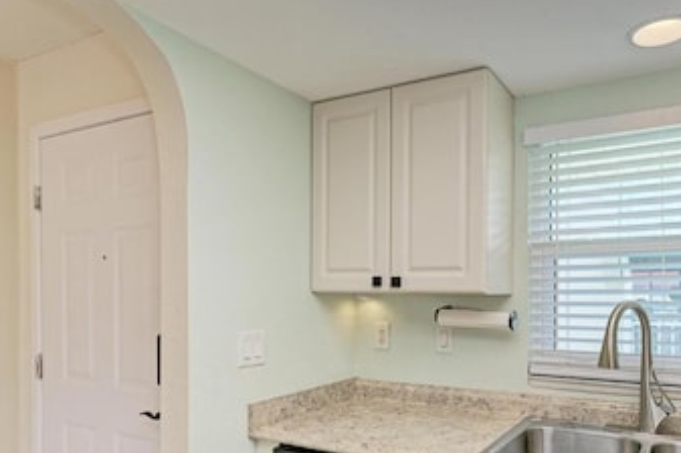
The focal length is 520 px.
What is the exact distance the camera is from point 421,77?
6.68 feet

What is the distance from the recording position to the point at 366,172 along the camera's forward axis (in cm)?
215

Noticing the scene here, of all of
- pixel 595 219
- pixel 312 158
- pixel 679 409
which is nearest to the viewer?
pixel 679 409

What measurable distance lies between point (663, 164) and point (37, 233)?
8.61 ft

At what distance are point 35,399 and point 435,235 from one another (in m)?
1.94

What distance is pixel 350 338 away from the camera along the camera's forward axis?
7.94 ft

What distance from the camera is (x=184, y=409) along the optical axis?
1.66m

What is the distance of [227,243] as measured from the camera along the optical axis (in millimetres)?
1862

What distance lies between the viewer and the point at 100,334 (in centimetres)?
228

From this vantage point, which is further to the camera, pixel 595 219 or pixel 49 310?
pixel 49 310

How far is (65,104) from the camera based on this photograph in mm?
2477

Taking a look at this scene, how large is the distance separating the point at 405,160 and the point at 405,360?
2.91ft

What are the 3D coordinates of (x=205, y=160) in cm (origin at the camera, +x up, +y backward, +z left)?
(20, -182, 42)

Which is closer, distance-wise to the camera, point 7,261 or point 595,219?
point 595,219

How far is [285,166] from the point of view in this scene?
2.16 metres

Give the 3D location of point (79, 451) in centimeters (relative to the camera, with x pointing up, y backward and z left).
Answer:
(-97, -230, 108)

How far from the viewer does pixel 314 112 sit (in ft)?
7.63

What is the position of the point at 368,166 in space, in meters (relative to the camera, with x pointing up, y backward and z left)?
(0.23, -2.15, -0.13)

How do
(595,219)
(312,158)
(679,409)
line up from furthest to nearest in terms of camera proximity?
(312,158), (595,219), (679,409)

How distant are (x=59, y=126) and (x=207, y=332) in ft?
4.20

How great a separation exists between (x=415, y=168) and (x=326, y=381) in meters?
0.97

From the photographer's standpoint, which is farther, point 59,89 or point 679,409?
point 59,89

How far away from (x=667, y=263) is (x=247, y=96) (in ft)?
5.42
